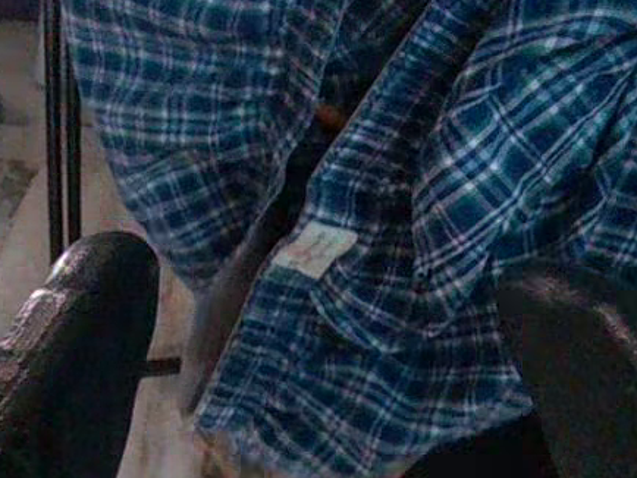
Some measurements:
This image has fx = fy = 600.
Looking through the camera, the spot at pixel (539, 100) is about 18 centimeters away.
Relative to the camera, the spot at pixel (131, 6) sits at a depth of 24 centimeters.
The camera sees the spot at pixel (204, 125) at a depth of 26 centimeters.
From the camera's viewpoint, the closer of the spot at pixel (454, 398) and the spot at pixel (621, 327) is the spot at pixel (621, 327).
